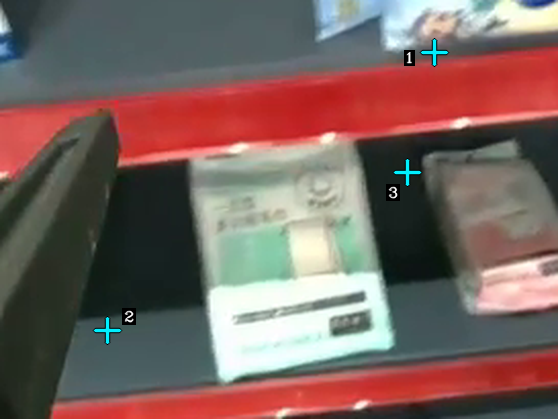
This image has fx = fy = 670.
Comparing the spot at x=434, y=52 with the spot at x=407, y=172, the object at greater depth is the spot at x=407, y=172.
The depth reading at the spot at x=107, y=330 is 31.5 inches.
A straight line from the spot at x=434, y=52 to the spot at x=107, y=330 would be 22.6 inches long.
